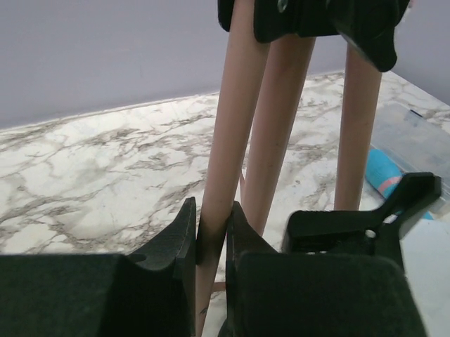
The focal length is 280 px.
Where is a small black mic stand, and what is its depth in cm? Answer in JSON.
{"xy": [337, 228], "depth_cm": 11.3}
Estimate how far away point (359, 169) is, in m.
0.134
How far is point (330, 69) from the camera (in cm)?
71.5
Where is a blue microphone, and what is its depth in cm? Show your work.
Location: (383, 175)
Endpoints: (369, 183), (392, 160)
Apparent size = sqrt((392 - 369)**2 + (183 - 160)**2) = 33 px
Actual size ~ 4.7 cm
Distance = focal length * actual size / apparent size = 280 * 4.7 / 33 = 39.9 cm
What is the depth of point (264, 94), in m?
0.121
